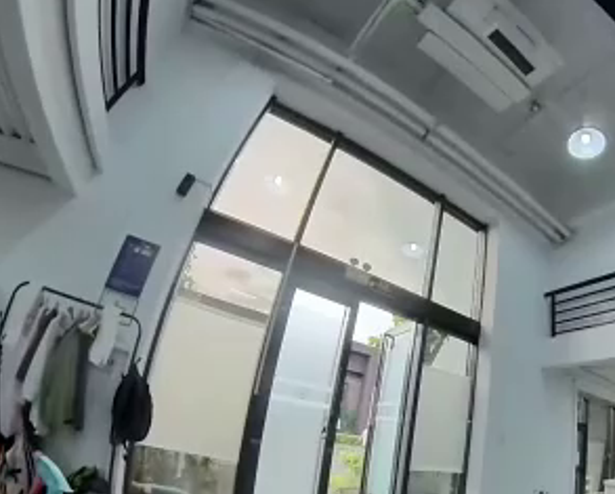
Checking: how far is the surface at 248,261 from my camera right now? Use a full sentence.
Along the camera's viewing axis, the surface at 248,261 is 3.17 meters out.
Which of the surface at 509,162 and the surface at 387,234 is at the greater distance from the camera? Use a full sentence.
As for the surface at 509,162 and the surface at 387,234, the farther away is the surface at 509,162.
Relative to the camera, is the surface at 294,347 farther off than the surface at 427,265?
No
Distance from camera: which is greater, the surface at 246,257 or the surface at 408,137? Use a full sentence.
Of the two, the surface at 246,257 and the surface at 408,137, the farther is the surface at 408,137.
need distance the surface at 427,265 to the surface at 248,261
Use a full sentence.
A string stretched from the surface at 427,265 to the surface at 248,261 would measure 2.04 meters.
